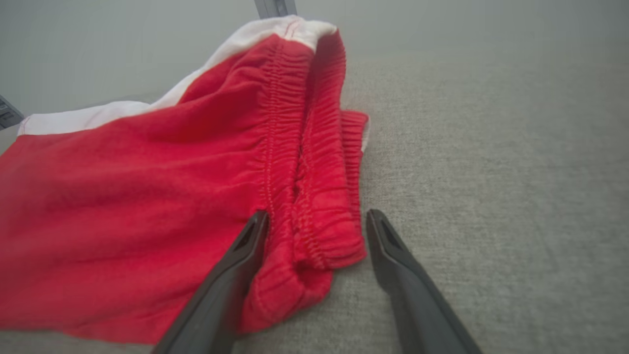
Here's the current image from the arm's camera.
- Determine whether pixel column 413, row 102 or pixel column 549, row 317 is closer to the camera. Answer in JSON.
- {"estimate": "pixel column 549, row 317"}
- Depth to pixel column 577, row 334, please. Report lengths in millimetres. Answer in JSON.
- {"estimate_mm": 62}
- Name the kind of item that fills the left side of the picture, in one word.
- Garment
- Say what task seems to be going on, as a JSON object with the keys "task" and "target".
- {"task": "handling or folding clothing", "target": "red and white garment"}
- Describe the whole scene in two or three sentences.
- A red garment with a white strip along its far side and a gathered elastic edge lies on a plain grey surface. Two dark gripper fingers reach in from the bottom, on either side of the near end of the gathered edge. Parts of other grey devices show at the top and left edges of the picture.
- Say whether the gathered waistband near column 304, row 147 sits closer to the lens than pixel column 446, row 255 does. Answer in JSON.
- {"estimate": false}
